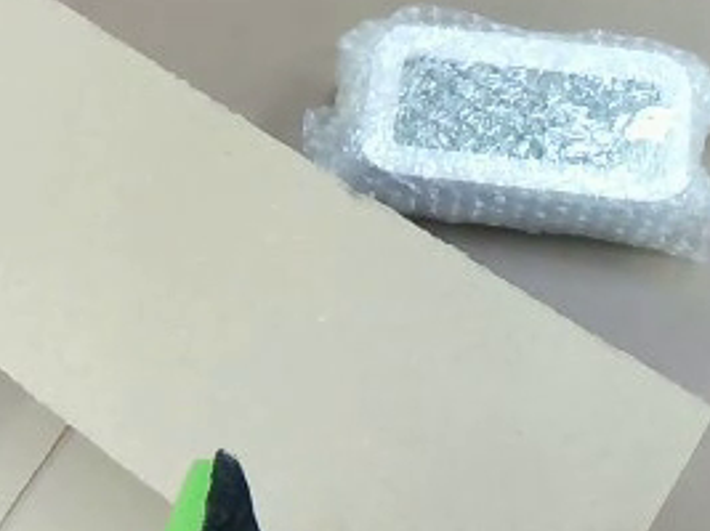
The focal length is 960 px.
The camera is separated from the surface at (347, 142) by 418 millimeters.
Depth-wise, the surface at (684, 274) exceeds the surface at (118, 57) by 108 millimeters.
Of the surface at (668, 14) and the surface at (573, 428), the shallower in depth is the surface at (573, 428).
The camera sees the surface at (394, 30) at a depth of 426 millimeters.
